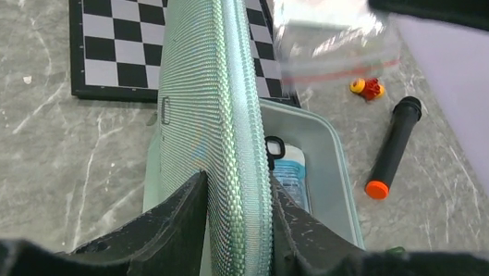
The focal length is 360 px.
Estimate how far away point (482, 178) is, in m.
0.738
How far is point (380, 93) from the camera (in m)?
0.666
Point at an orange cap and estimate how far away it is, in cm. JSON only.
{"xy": [376, 190], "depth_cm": 54.8}
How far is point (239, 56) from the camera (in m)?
0.134
